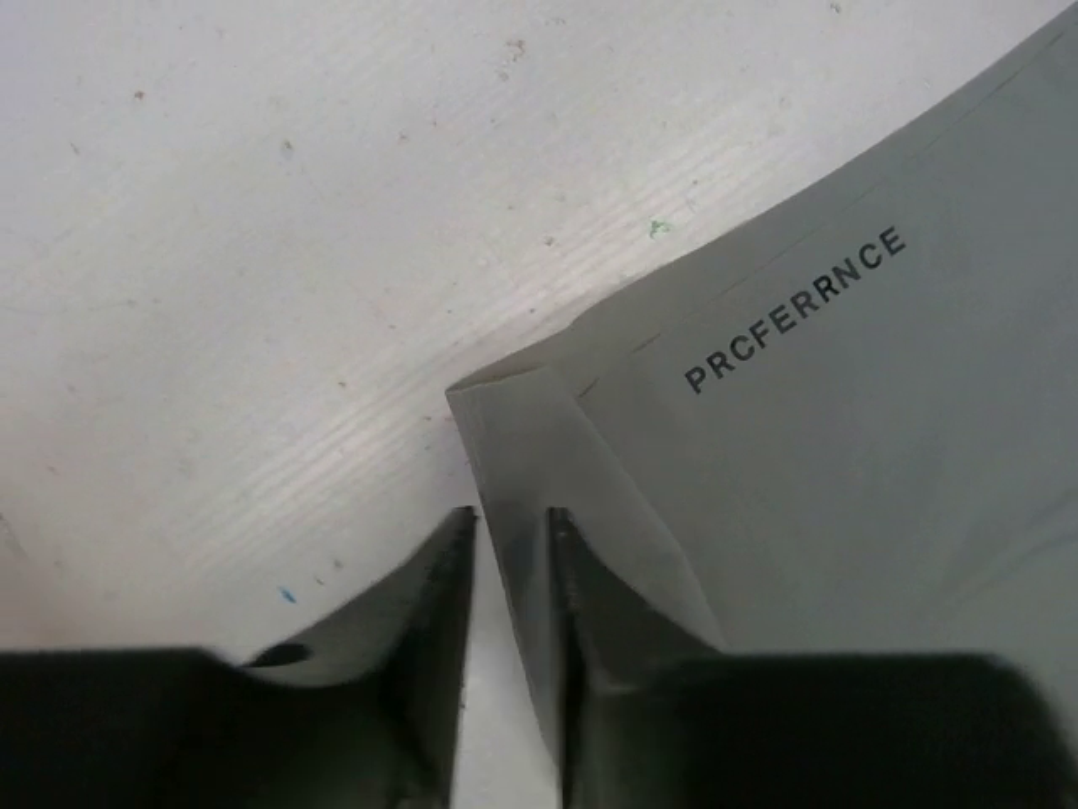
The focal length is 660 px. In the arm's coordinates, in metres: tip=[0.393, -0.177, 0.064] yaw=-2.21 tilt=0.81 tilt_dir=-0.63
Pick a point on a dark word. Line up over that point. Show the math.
Dark word: at (795, 309)
Spot straight below the gripper: (522, 485)
Gap right in the image: about 0.083 m
Gap up in the image: about 0.053 m
Image right, in the arm's axes = (cos(yaw), sin(yaw)) = (cos(-2.21), sin(-2.21)) = (-0.597, -0.803)
Image up, in the arm's axes = (-sin(yaw), cos(yaw)) = (0.803, -0.597)
Move = gap right * image right + gap up * image up = 0.083 * (-0.597, -0.803) + 0.053 * (0.803, -0.597) = (-0.007, -0.098) m
Goal = tip + move = (0.393, -0.177) + (-0.007, -0.098) = (0.386, -0.275) m
Distance to move = sqrt((-0.007)^2 + (-0.098)^2) = 0.098 m
Lined up already (within 0.02 m)? 0.098 >= 0.02, so no
